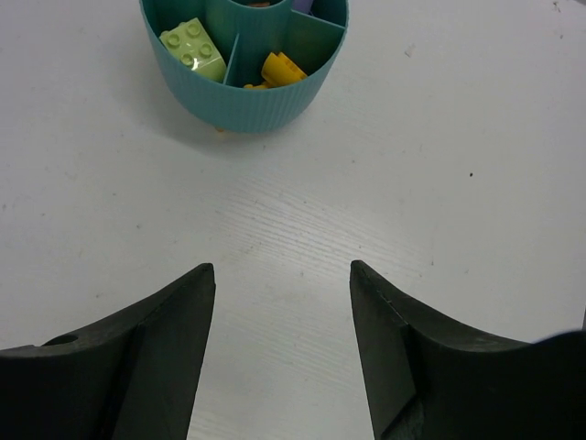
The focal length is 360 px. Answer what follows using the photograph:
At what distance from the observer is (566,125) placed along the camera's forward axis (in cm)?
40.9

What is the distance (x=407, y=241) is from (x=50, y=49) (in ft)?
1.21

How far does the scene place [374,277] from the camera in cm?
12.1

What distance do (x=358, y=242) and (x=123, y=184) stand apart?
0.21 m

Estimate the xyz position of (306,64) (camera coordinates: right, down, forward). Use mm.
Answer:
(9, -130, 297)

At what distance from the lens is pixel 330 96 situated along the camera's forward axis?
35.8 cm

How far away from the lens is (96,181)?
30.4cm

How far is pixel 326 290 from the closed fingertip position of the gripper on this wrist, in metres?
0.18

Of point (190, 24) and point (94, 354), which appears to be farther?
point (190, 24)

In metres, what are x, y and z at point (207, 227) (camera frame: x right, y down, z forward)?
(-0.076, 0.004, 0.314)

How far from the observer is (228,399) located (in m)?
0.29

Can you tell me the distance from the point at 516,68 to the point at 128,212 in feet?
1.45

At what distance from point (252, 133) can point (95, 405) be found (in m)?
0.30

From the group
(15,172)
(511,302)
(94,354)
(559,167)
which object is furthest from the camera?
(559,167)

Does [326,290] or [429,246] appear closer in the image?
[326,290]

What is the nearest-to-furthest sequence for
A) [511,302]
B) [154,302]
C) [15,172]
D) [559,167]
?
1. [154,302]
2. [15,172]
3. [511,302]
4. [559,167]

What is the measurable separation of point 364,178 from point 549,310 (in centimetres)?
23.1

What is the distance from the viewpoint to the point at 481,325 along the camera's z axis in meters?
0.34

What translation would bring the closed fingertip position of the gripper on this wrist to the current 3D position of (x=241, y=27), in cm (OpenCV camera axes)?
(-3.1, -15.0, 9.2)

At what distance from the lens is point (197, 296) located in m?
0.12

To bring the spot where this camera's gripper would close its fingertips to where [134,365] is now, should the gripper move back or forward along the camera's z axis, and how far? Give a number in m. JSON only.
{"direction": "back", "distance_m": 0.075}

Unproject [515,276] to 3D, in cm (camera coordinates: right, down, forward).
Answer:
(22.2, 5.4, 36.1)

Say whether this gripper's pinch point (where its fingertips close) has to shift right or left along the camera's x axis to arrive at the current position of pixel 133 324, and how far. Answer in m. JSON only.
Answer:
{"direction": "left", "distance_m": 0.033}

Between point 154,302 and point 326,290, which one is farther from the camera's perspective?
point 326,290

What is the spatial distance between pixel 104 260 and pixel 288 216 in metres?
0.16

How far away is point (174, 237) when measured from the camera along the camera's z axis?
0.31 meters

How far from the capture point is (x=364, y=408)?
12.25 inches
